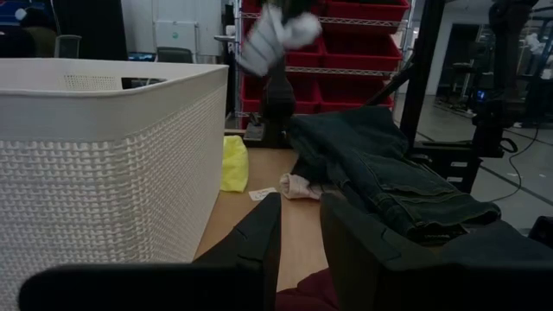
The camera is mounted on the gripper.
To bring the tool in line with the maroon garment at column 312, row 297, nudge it right.
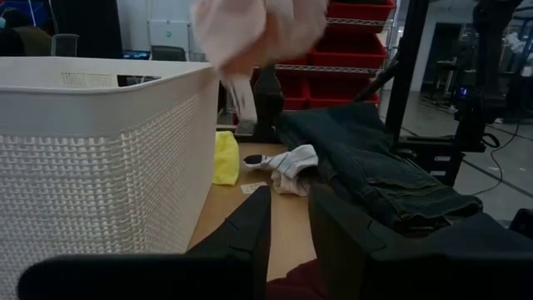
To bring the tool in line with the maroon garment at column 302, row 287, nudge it right.
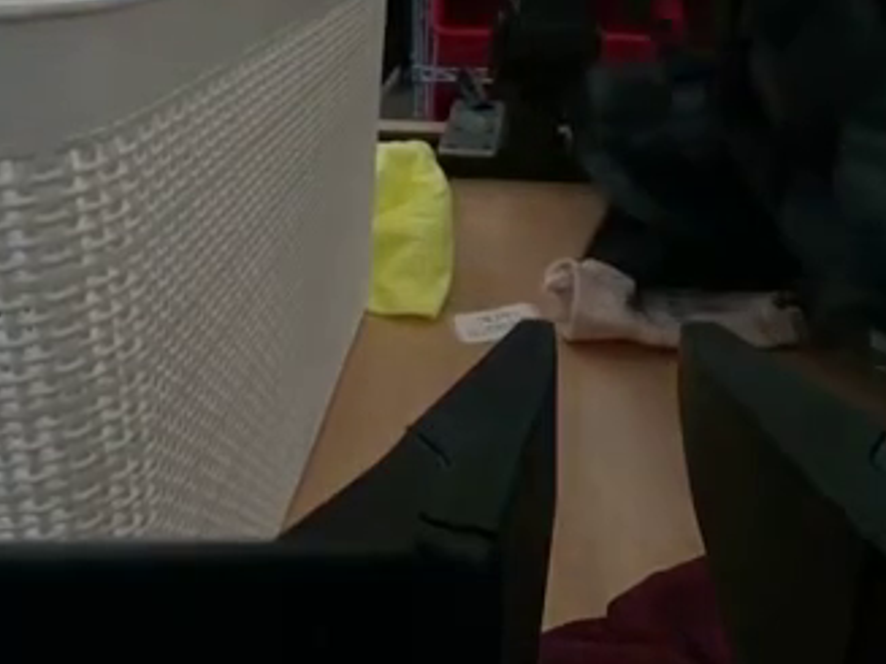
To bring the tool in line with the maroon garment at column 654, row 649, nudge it right.
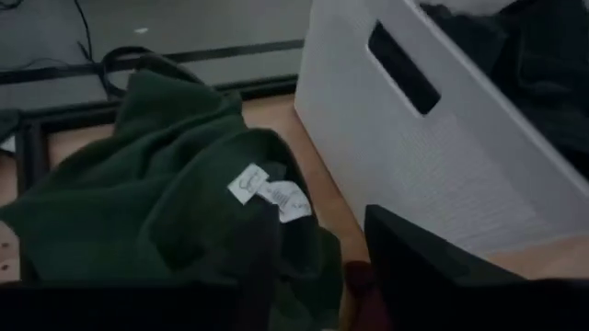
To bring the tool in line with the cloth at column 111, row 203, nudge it left.
